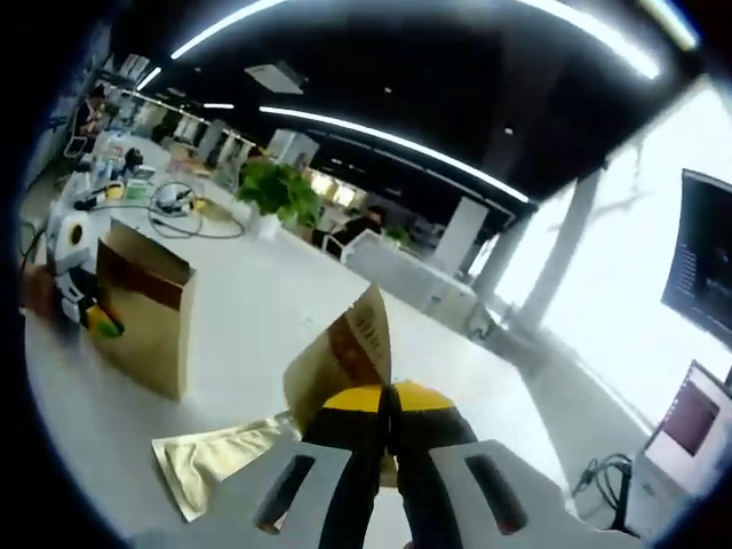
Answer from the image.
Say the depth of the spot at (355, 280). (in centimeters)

101.3 cm.

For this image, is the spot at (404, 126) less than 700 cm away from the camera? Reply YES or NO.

YES.

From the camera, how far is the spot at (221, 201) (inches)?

Estimated at 39.9 in.

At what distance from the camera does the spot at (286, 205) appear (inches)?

32.0 in.

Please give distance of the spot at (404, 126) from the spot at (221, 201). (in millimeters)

It comes to 3484 mm.

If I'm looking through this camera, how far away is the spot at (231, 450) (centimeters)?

Approximately 15.5 cm.

